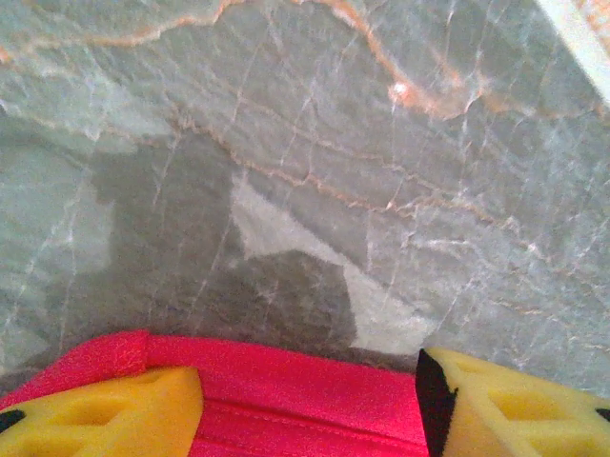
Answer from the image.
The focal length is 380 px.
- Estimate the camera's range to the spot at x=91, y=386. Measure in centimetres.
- 7.4 cm.
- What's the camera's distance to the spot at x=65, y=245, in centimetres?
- 8.3 cm.
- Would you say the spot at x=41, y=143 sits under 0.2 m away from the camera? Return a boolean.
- True
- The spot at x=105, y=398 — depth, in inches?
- 2.7 in.
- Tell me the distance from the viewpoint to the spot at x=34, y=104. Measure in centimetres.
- 7.8 cm.
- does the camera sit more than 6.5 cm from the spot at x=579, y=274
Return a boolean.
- True
